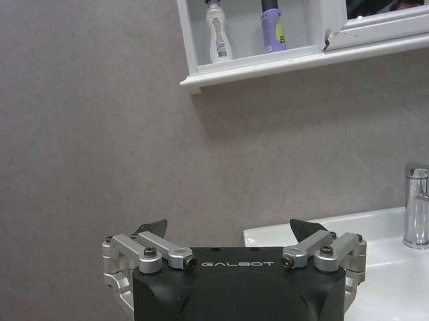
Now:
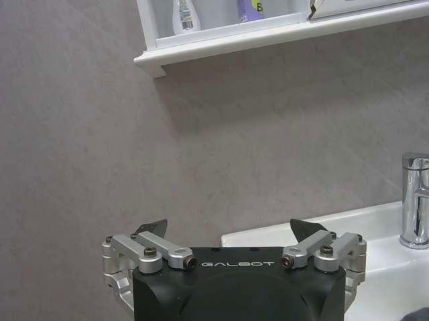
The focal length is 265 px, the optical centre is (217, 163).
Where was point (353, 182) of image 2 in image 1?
[362, 188]
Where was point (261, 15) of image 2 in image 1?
[284, 46]
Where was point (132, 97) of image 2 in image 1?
[172, 110]
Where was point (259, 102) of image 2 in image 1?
[280, 116]
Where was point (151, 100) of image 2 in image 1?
[188, 113]
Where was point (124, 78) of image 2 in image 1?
[166, 95]
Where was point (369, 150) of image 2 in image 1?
[377, 160]
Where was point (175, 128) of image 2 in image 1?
[207, 137]
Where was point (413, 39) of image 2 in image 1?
[418, 63]
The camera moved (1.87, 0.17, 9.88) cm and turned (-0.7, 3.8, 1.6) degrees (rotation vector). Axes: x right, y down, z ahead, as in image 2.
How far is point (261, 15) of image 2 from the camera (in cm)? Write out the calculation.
In image 1: (284, 46)
Lens distortion: small
With the camera's turn undone = (284, 46) rotated by (0.7, -3.8, -1.6) degrees = (263, 42)
Shift in y = 42 - 15 = 27 px
Pixels from centre = 42 - 163 = -121 px
Depth = (focal length * move down - pixels from centre * move ahead) / shift = (265 * 0.17 - (-121) * 9.88) / 27 = (45.05 - (-1195.48)) / 27 = 1240.53 / 27 = 45.9 cm
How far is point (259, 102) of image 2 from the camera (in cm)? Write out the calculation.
In image 1: (280, 116)
Lens distortion: small
With the camera's turn undone = (280, 116) rotated by (0.7, -3.8, -1.6) degrees = (260, 112)
Shift in y = 112 - 102 = 10 px
Pixels from centre = 112 - 163 = -51 px
Depth = (focal length * move down - pixels from centre * move ahead) / shift = (265 * 0.17 - (-51) * 9.88) / 10 = (45.05 - (-503.88)) / 10 = 548.93 / 10 = 54.9 cm
